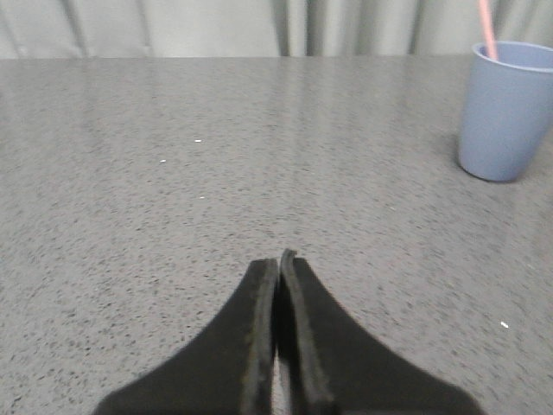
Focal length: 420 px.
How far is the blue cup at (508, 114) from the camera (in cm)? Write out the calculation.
True size ~ 12.1 cm
Edges: (499, 181), (518, 43)
Apparent size = sqrt((518 - 499)**2 + (181 - 43)**2) = 139 px
Depth = focal length * true size / apparent size = 420 * 12.1 / 139 = 36.6 cm
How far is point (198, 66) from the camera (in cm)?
62.3
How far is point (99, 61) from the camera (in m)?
0.622
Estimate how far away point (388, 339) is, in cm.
23.8
